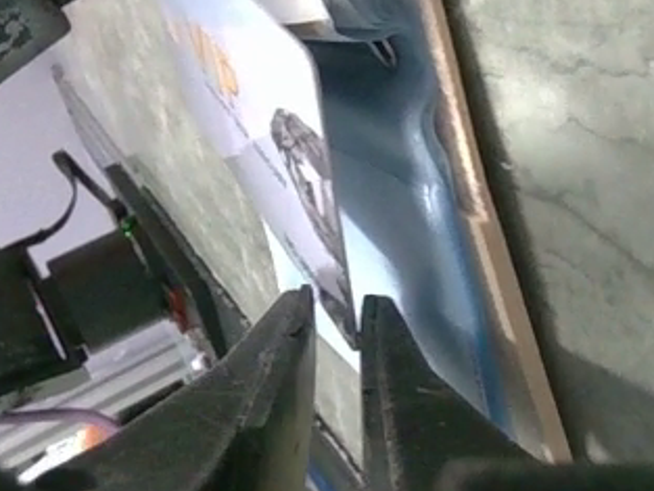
lens-to-spot at 191,418 distance:
9.2 cm
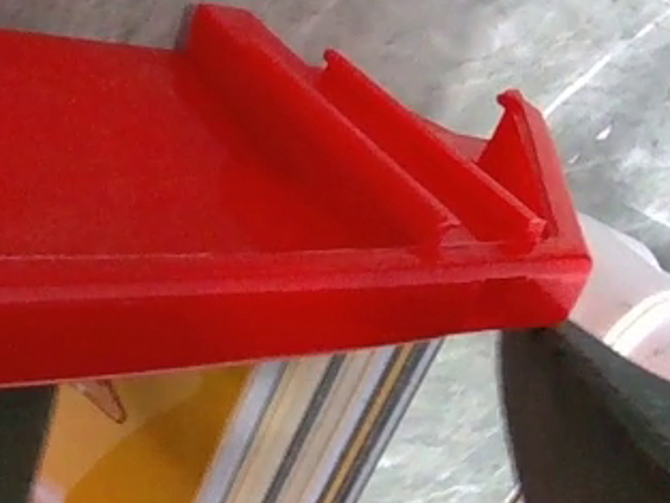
lens-to-spot at 50,461 distance:
15.4 cm
